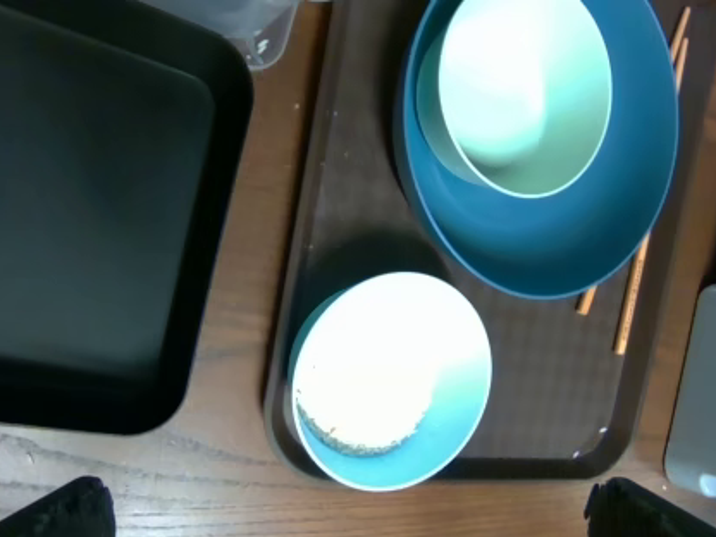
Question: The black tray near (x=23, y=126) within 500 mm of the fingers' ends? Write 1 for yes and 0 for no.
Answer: 1

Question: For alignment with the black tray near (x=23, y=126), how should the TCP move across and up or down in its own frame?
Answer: left: 149 mm, then up: 36 mm

